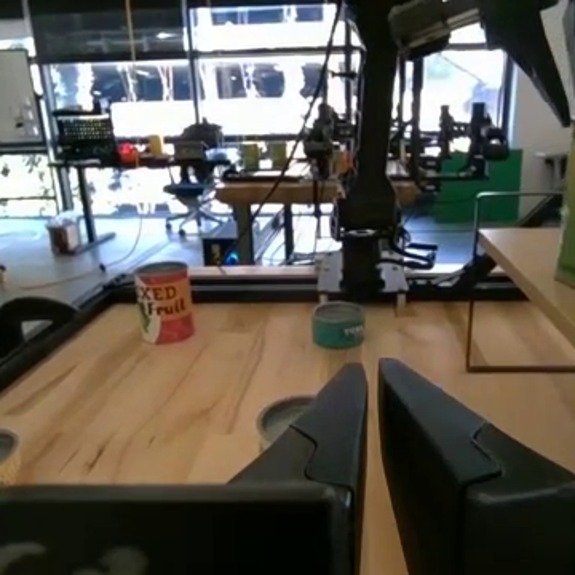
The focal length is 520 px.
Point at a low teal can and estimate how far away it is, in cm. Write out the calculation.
Location: (337, 318)
Endpoints: (312, 325), (363, 325)
Size in the image = 363 − 312 = 51 px
True size ≈ 5.9 cm
Depth = focal length × true size ÷ size in the image = 520 × 5.9 ÷ 51 = 60.2 cm
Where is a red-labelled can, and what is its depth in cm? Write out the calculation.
Location: (163, 302)
Endpoints: (159, 262), (170, 343)
Size in the image = √((170 − 159)² + (343 − 262)²) = 82 px
True size ≈ 9.8 cm
Depth = focal length × true size ÷ size in the image = 520 × 9.8 ÷ 82 = 62.1 cm
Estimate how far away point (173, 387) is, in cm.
51.6
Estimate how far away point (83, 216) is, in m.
4.368
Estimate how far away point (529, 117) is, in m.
4.316
